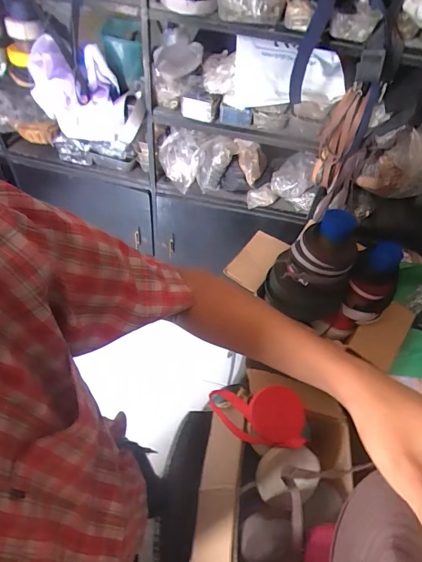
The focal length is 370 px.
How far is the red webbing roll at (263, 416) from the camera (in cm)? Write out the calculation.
Endpoints: (212, 411), (304, 411)
Real span: about 22.7 cm
Span in the image = 304 - 212 = 92 px
Depth = focal length * real span / span in the image = 370 * 22.7 / 92 = 91.3 cm
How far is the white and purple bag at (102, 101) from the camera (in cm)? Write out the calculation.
Endpoints: (34, 41), (131, 142)
Real span: about 41.2 cm
Span in the image = sqrt((131 - 34)^2 + (142 - 41)^2) = 140 px
Depth = focal length * real span / span in the image = 370 * 41.2 / 140 = 108.9 cm
